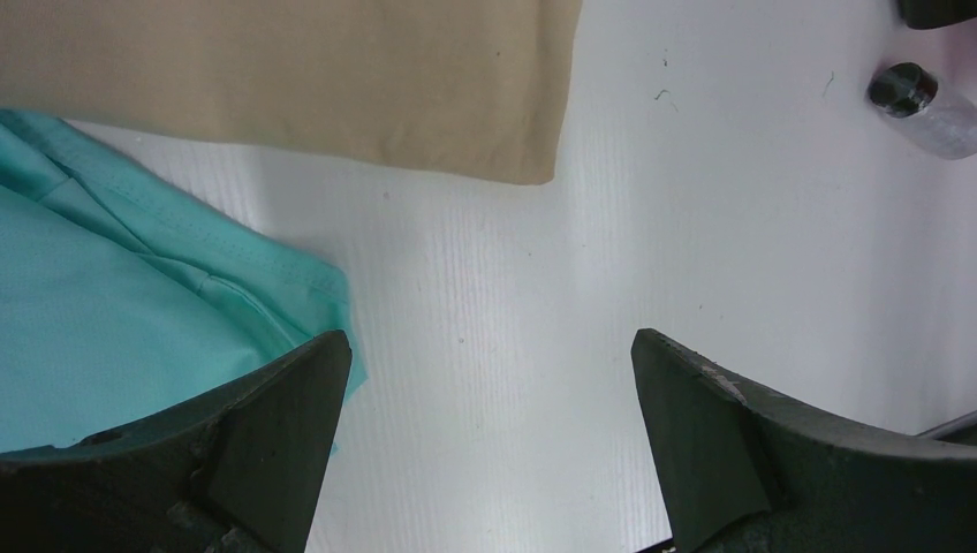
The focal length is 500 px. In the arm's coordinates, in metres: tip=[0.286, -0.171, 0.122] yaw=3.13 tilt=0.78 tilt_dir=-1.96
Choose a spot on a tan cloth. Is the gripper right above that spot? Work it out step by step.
Tan cloth: pixel (404, 83)
Spot straight below the gripper: (415, 280)
Error right in the image ≈ -0.006 m
Error up in the image ≈ 0.091 m
Image right, in the arm's axes = (cos(yaw), sin(yaw)) = (cos(3.13), sin(3.13)) = (-1.000, 0.012)
Image up, in the arm's axes = (-sin(yaw), cos(yaw)) = (-0.012, -1.000)
Move = error right × image right + error up × image up = -0.006 × (-1.000, 0.012) + 0.091 × (-0.012, -1.000) = (0.005, -0.091) m
New position = tip + move = (0.286, -0.171) + (0.005, -0.091) = (0.291, -0.262) m
Distance to move = √(0.005² + (-0.091)²) = 0.091 m
Lined up (within 0.02 m)? 0.091 ≥ 0.02, so no
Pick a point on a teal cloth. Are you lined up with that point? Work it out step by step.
Teal cloth: pixel (157, 300)
Spot straight below the gripper: (415, 280)
Error right in the image ≈ -0.109 m
Error up in the image ≈ 0.002 m
Image right, in the arm's axes = (cos(yaw), sin(yaw)) = (cos(3.13), sin(3.13)) = (-1.000, 0.012)
Image up, in the arm's axes = (-sin(yaw), cos(yaw)) = (-0.012, -1.000)
Move = error right × image right + error up × image up = -0.109 × (-1.000, 0.012) + 0.002 × (-0.012, -1.000) = (0.109, -0.003) m
New position = tip + move = (0.286, -0.171) + (0.109, -0.003) = (0.395, -0.174) m
Distance to move = √(0.109² + (-0.003)²) = 0.109 m
Lined up (within 0.02 m)? 0.109 ≥ 0.02, so no
